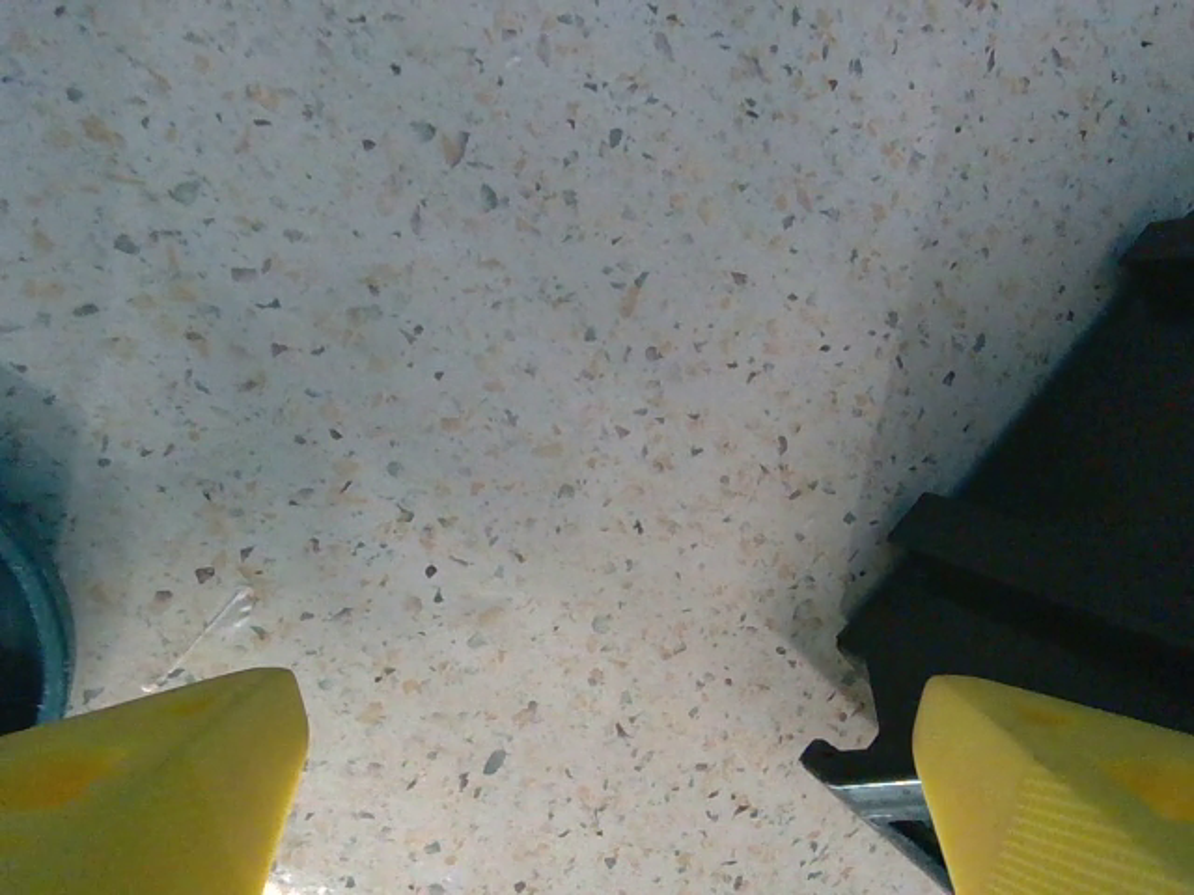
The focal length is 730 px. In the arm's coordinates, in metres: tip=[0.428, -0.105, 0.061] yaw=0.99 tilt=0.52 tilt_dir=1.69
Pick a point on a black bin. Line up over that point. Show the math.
Black bin: pixel (1064, 560)
Going straight down, the gripper lands at: (506, 595)
Error right in the image ≈ 0.093 m
Error up in the image ≈ 0.007 m
Image right, in the arm's axes = (cos(yaw), sin(yaw)) = (cos(0.99), sin(0.99)) = (0.549, 0.836)
Image up, in the arm's axes = (-sin(yaw), cos(yaw)) = (-0.836, 0.549)
Move = error right * image right + error up * image up = 0.093 * (0.549, 0.836) + 0.007 * (-0.836, 0.549) = (0.045, 0.082) m
Goal = tip + move = (0.428, -0.105) + (0.045, 0.082) = (0.473, -0.023) m
Distance to move = sqrt(0.045^2 + 0.082^2) = 0.094 m
Lined up before the move (within 0.02 m)? 0.094 >= 0.02, so no
